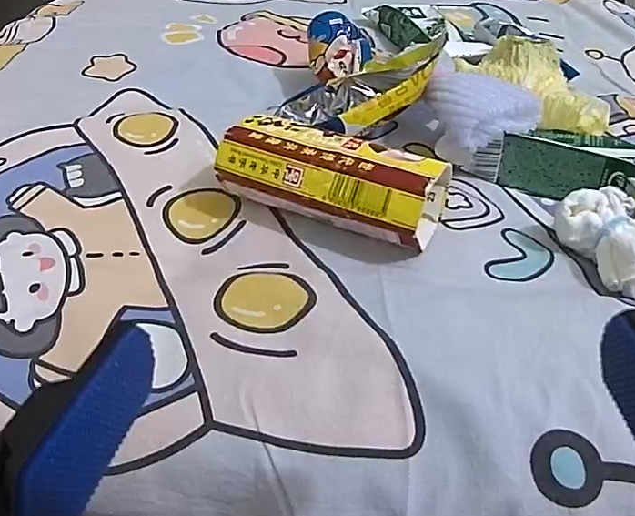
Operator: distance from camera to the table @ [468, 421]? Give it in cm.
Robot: Looks like 20.9 cm.
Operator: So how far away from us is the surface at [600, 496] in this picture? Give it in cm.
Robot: The camera is 18.1 cm from the surface at [600, 496].
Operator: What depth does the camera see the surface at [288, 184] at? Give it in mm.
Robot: 287 mm or so.
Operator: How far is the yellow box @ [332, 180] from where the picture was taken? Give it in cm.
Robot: Around 27.8 cm.
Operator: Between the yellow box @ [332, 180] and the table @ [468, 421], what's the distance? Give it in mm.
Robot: Best guess: 135 mm.
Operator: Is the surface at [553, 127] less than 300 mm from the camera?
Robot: no
